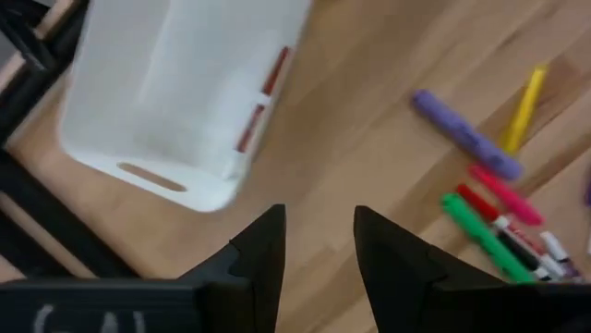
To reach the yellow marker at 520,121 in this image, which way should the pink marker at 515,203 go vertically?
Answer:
up
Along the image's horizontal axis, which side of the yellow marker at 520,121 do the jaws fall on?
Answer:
left
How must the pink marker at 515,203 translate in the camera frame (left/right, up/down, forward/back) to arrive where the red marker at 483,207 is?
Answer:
2.9 cm to the left, then 0.4 cm down, then 0.4 cm forward
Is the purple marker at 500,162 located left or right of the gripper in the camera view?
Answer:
right
